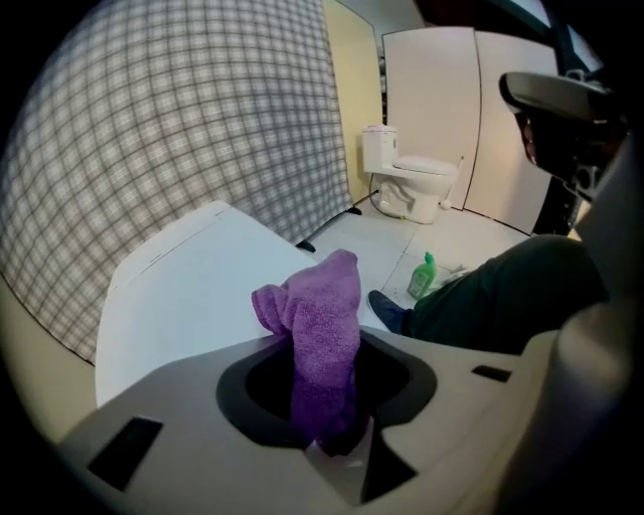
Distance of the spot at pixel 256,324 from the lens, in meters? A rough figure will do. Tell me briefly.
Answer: About 0.13 m from the camera.
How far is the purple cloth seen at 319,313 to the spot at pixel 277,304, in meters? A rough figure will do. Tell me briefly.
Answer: roughly 0.03 m
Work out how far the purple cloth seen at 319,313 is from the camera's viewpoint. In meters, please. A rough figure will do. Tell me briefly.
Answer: 0.09 m.
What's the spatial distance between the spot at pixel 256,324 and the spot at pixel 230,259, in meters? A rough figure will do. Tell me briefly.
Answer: 0.12 m
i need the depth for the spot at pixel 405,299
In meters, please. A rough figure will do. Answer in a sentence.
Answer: It's roughly 0.61 m from the lens.
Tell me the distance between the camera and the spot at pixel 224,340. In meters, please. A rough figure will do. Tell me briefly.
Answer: Approximately 0.12 m.
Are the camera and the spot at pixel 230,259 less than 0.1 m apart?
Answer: No
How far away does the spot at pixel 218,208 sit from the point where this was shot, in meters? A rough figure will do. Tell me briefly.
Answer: 0.36 m or so.
